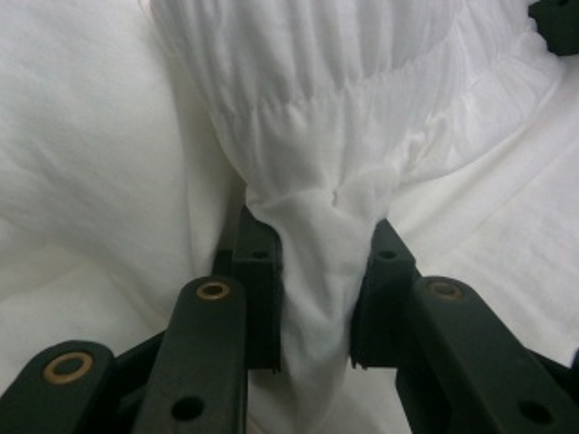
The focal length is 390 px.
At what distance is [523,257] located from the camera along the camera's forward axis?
0.128 meters

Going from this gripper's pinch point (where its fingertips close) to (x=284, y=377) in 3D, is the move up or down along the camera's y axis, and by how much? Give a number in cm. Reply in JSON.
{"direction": "down", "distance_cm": 2.7}

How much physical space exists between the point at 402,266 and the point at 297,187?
27 millimetres

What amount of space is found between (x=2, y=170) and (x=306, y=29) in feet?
0.255

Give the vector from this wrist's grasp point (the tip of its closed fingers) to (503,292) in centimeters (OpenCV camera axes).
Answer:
(6.1, 1.7, 1.0)

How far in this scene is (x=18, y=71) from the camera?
0.303ft

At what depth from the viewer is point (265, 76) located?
7.4cm

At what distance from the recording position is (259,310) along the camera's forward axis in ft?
0.254

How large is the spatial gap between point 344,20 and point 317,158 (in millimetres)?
26

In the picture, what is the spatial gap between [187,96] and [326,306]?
6.1 cm

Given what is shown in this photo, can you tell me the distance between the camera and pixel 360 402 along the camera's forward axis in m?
0.092

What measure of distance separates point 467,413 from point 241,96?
2.54 inches

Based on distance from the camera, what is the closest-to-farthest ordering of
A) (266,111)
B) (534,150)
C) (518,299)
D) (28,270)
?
1. (266,111)
2. (28,270)
3. (518,299)
4. (534,150)

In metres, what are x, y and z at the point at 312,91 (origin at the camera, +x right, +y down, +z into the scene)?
(0.004, -0.025, 0.077)

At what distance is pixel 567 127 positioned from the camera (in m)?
0.154

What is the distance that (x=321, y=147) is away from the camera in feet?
0.267

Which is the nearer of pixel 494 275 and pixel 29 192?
pixel 29 192

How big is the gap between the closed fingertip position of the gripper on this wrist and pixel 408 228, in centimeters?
3.6

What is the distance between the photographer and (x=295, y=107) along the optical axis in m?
0.078

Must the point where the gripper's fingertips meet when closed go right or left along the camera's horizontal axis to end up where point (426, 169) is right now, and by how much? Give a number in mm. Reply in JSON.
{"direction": "right", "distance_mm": 37}

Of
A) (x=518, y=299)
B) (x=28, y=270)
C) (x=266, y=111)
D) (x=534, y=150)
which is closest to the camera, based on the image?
(x=266, y=111)

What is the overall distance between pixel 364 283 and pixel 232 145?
0.132 feet

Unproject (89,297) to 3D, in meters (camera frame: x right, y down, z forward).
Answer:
(-0.053, 0.021, 0.101)

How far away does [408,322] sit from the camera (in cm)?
7.4

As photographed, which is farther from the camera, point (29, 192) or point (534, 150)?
point (534, 150)

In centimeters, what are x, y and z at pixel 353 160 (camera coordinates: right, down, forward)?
(1.4, -1.2, 8.6)
